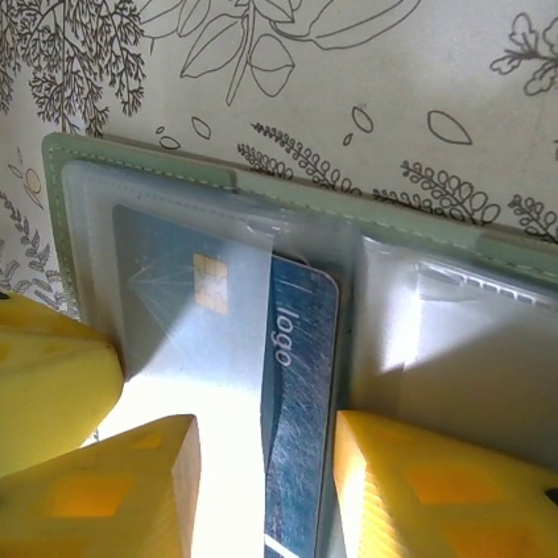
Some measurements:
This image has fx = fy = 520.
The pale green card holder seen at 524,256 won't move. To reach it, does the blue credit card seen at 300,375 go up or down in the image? Up
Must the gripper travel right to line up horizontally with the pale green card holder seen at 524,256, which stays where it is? Yes
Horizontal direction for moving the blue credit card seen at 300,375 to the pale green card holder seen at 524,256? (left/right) Right
